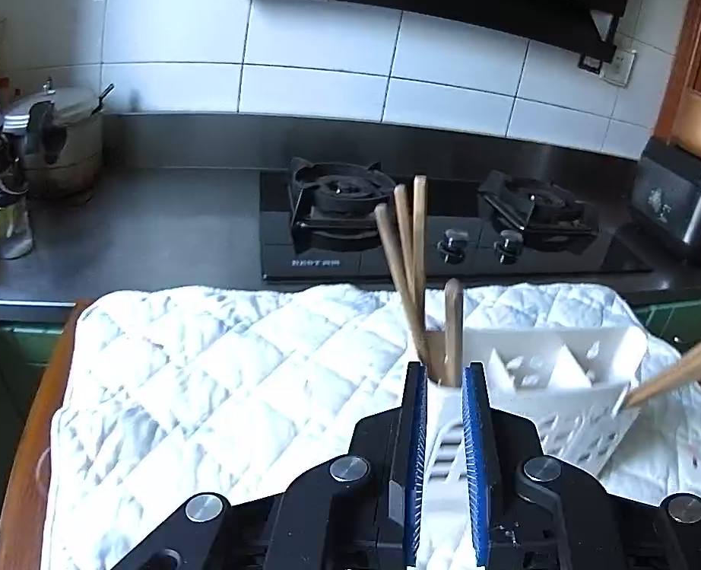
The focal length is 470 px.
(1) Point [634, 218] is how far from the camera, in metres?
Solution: 0.995 m
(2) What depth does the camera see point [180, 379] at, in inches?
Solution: 17.0 in
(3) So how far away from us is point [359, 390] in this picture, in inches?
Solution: 17.7 in
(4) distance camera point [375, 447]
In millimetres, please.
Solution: 93 mm
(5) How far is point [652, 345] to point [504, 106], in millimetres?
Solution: 741 mm
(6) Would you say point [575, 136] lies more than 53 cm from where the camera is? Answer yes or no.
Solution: yes
